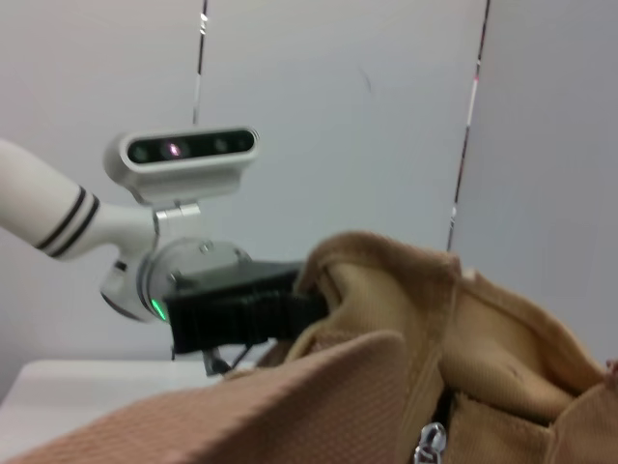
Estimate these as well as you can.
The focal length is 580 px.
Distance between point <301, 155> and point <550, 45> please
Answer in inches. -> I'd say 13.5 in.
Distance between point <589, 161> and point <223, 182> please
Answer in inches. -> I'd say 17.5 in.
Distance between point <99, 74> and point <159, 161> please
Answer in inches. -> I'd say 18.5 in.
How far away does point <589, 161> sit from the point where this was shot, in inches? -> Roughly 25.3 in from the viewpoint.
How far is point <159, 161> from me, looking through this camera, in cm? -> 34.9 cm.
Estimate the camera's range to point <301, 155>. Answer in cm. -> 82.1 cm or so.
